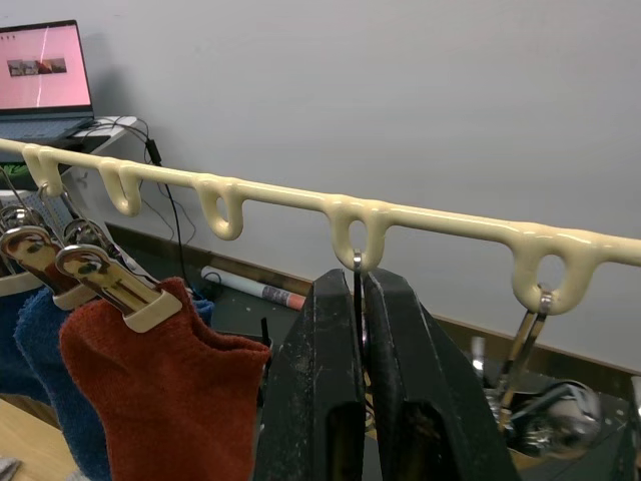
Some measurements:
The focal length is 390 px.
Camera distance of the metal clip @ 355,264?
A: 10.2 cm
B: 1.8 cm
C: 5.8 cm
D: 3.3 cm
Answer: A
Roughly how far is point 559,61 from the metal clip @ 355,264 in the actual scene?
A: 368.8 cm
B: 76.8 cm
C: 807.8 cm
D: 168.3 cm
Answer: B
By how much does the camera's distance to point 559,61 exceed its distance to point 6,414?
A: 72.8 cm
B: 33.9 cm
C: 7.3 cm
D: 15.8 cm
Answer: B
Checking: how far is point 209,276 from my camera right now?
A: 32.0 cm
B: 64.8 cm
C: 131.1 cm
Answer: C
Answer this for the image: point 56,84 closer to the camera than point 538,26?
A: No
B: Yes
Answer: A
